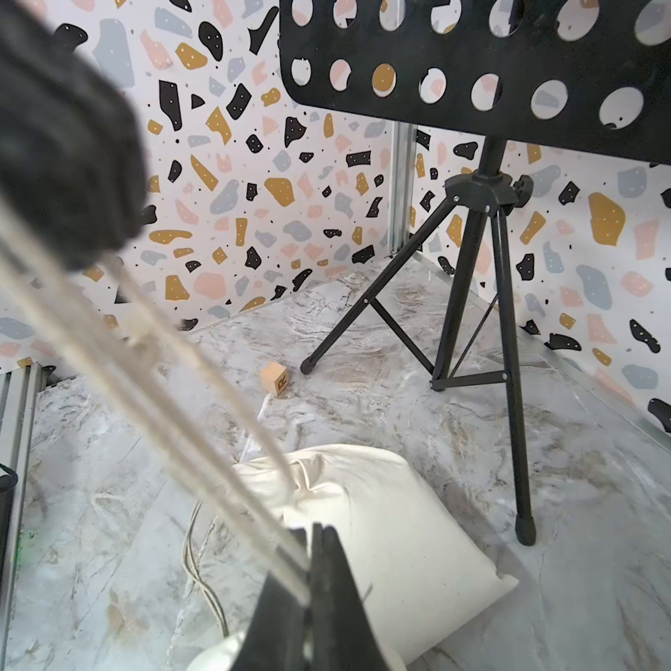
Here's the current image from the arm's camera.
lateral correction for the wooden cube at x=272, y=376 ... left
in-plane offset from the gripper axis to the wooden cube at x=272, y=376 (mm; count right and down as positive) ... -58, 197
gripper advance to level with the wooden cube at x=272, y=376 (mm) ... 383
